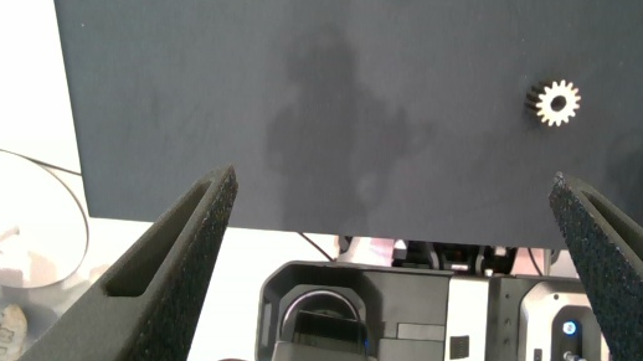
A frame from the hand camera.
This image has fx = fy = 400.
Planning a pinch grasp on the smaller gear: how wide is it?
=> Approximately 4.0 cm.
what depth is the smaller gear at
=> Approximately 37.9 cm.
